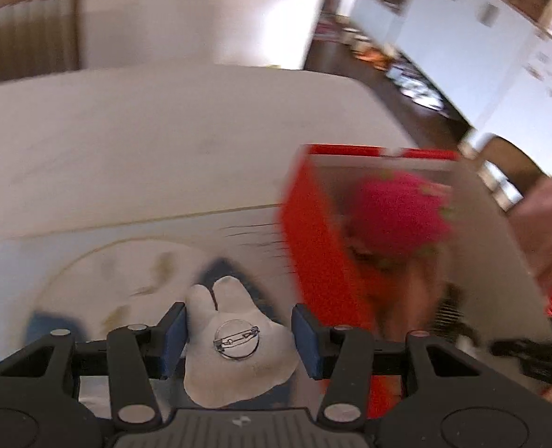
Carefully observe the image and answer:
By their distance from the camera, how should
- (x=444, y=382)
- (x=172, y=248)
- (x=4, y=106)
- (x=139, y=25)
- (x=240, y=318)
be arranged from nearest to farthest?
1. (x=444, y=382)
2. (x=240, y=318)
3. (x=172, y=248)
4. (x=4, y=106)
5. (x=139, y=25)

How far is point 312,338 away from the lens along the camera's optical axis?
106mm

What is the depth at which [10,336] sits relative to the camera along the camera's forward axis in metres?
0.263

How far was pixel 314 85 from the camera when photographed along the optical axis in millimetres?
631

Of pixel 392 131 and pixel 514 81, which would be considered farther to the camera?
pixel 514 81

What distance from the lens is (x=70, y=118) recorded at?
1.446 feet

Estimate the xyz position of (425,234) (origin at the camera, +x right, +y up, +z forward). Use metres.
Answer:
(0.144, -0.009, 0.318)

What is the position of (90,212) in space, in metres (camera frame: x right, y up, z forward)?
(-0.213, 0.014, 0.368)

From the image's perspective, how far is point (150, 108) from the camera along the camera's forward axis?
1.606 ft

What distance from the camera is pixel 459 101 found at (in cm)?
216.3

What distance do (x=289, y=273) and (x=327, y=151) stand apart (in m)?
0.140

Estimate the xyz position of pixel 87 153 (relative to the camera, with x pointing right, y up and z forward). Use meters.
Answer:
(-0.247, 0.096, 0.414)

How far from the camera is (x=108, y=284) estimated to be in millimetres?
327

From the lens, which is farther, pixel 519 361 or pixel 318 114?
pixel 318 114

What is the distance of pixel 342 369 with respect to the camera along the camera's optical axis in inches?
3.11

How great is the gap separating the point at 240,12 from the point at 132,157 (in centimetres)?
104.5

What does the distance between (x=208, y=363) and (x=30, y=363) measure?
0.228 ft

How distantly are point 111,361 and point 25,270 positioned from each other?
323mm

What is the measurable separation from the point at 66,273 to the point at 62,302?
33 millimetres

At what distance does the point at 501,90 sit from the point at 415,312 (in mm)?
2184

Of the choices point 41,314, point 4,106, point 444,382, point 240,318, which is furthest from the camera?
point 4,106

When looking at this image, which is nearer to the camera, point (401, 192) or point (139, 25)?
point (401, 192)

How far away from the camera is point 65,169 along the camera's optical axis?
15.39 inches
